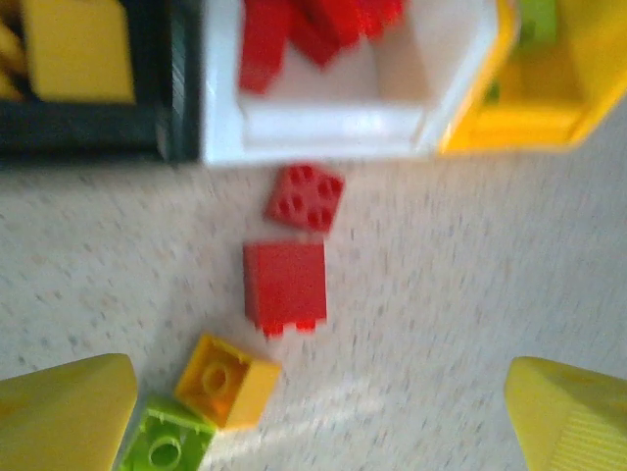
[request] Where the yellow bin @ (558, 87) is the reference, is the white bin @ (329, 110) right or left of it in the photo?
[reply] Left.
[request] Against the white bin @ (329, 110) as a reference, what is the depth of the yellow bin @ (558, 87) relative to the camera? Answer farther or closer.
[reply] Farther.
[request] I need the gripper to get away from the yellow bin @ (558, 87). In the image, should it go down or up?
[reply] Down.
